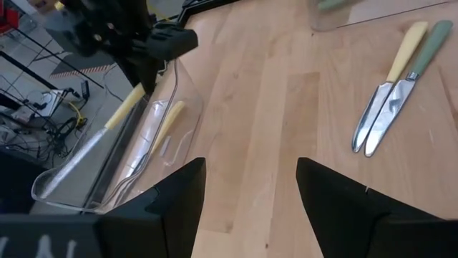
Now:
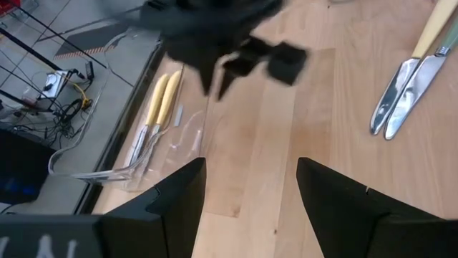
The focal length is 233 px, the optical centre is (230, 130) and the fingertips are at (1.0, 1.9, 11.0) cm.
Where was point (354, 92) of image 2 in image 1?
[337, 113]
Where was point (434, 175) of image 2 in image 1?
[408, 189]
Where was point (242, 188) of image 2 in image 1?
[234, 205]
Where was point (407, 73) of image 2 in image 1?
[383, 95]
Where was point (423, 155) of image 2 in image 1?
[399, 170]
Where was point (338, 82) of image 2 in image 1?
[322, 103]
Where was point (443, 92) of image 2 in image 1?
[414, 113]
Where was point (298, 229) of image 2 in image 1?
[288, 243]
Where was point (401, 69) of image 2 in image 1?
[378, 92]
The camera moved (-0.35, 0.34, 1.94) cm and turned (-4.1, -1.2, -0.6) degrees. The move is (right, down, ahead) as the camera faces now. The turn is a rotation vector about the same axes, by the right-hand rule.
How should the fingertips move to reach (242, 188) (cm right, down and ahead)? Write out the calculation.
Match in image 1: (234, 205)
Lens distortion: small
Without the rotation = (234, 205) rotated by (4.1, 1.2, 0.6) degrees = (238, 187)
Disparity in x = 238 - 242 = -4 px, too small to triangulate
Estimated depth: about 28.6 cm
Right of the camera = (x - centre x) * depth / focal length = (242 - 230) * 28.6 / 233 = 1.5 cm
Down from the camera = (y - centre y) * depth / focal length = (188 - 130) * 28.6 / 233 = 7.1 cm
From the fingertips = (right, down, depth) - fingertips = (1.5, 7.1, 28.6) - (1.0, 1.9, 11.0) = (0.5, 5.2, 17.6) cm
Is that point where the fingertips would close? no
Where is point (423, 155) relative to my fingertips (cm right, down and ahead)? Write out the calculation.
Match in image 1: (399, 170)
Lens distortion: small
Without the rotation = (399, 170) rotated by (4.1, 1.2, 0.6) degrees = (404, 155)
Disparity in x = 404 - 423 = -19 px
Pixels from centre = 404 - 230 = 174 px
Depth = (focal length * move right - pixels from centre * move ahead) / disparity = (233 * (-0.35) - 174 * 1.94) / (-19) = (-81.55 - 337.56) / (-19) = -419.11 / (-19) = 22.1 cm
Right of the camera: about 18.6 cm
Down from the camera: about 2.4 cm
From the fingertips = (right, down, depth) - fingertips = (18.6, 2.4, 22.1) - (1.0, 1.9, 11.0) = (17.6, 0.5, 11.1) cm
Is that point where the fingertips would close? no
